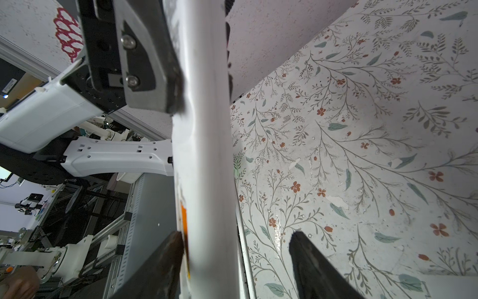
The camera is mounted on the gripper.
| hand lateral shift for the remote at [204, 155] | left: 0.5 in |
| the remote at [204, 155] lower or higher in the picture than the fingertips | higher |
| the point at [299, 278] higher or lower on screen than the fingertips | lower |
